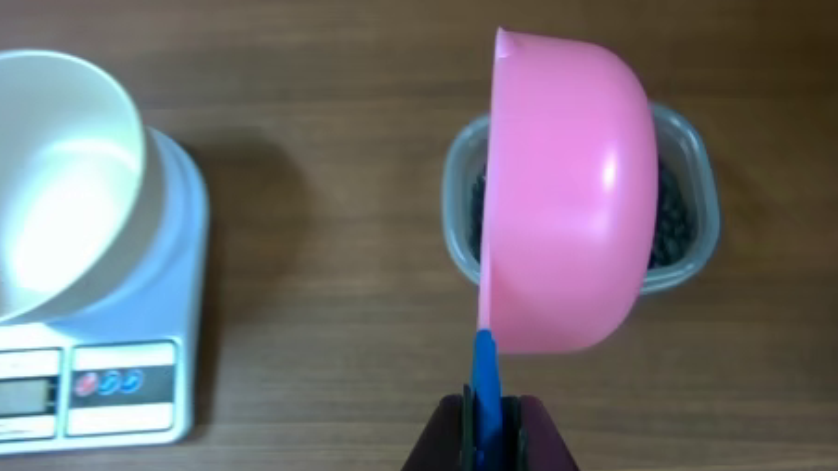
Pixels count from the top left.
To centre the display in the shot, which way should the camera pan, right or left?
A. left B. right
A
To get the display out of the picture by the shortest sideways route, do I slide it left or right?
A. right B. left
B
